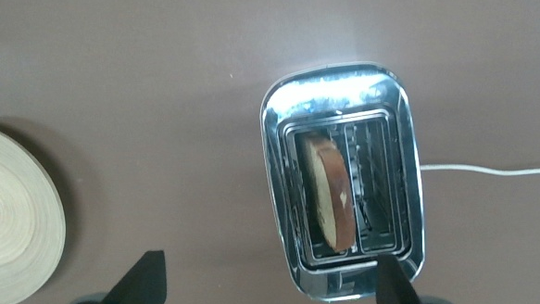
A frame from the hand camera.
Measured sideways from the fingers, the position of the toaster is 4.7 centimetres to the right.
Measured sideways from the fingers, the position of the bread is 4.1 centimetres to the right.
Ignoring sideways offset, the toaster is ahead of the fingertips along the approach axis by 19.8 centimetres.
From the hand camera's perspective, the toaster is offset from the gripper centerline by 7.9 centimetres up.
